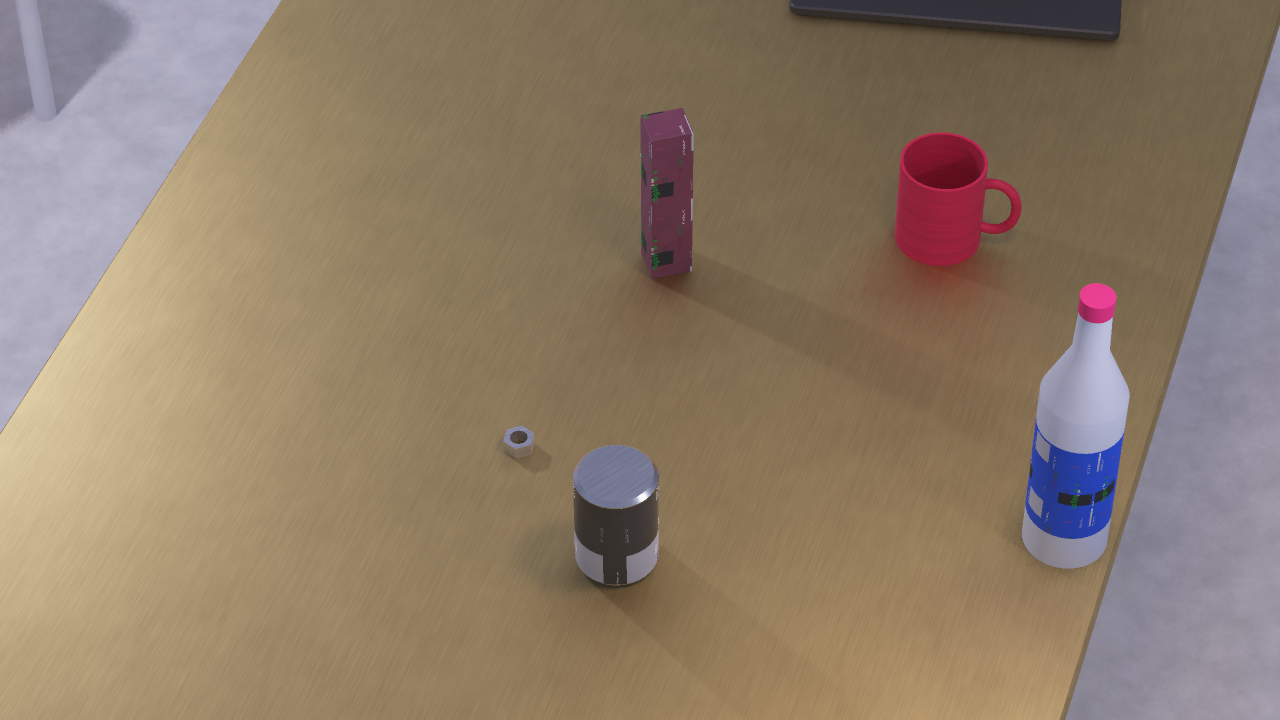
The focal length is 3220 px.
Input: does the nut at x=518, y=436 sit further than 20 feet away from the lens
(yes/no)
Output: No
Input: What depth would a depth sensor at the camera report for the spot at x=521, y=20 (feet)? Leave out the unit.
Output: 11.1
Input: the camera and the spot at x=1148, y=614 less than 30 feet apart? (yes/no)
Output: Yes
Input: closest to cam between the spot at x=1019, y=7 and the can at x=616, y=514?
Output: can at x=616, y=514
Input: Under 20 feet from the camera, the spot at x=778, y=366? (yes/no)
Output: Yes
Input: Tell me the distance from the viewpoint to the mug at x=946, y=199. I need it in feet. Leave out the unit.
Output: 10.0
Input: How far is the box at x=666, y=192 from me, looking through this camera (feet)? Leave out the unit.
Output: 9.9
